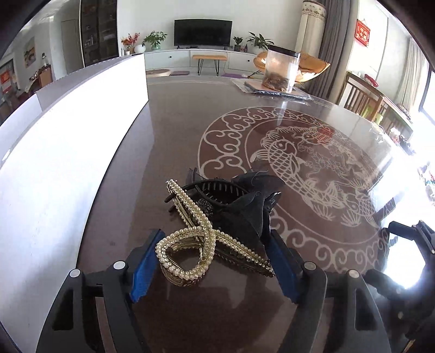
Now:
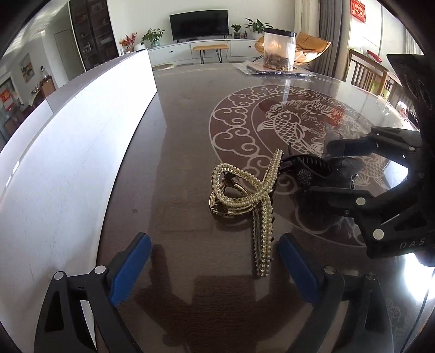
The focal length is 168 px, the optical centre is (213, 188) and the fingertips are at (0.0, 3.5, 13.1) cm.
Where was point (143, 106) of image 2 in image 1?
[133, 115]
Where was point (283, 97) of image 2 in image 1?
[279, 121]
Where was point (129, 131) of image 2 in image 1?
[116, 140]
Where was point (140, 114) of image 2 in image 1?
[129, 124]
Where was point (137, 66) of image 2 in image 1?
[131, 71]
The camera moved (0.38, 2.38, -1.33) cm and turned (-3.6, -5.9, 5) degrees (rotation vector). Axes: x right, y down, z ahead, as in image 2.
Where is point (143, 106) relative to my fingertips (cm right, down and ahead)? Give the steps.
Same point in image 1: (133, 115)
Lens distortion: too large to triangulate
Depth by eye: about 23.2 cm
Right of the camera: about -11.4 cm
Down from the camera: about -13.3 cm
From the fingertips = (right, down, depth) - fingertips = (-11.4, -13.3, 23.2) - (0.0, 3.5, 13.1) = (-11.4, -16.8, 10.1) cm
Between the fingers? no
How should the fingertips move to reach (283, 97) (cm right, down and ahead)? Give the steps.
Same point in image 1: (279, 121)
Lens distortion: too large to triangulate
Depth by eye: about 25.1 cm
Right of the camera: about 12.5 cm
Down from the camera: about -16.5 cm
From the fingertips = (right, down, depth) - fingertips = (12.5, -16.5, 25.1) - (0.0, 3.5, 13.1) = (12.5, -20.0, 12.0) cm
Between the fingers? no
